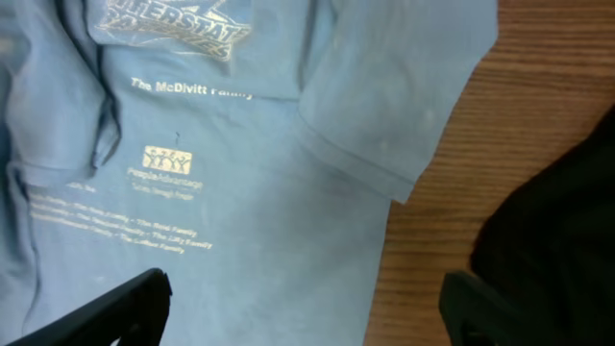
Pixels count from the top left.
Fingertips to the fabric near (225, 135), what's the distance? No need to be exact. Don't use digits. One hundred sixty-four millimetres
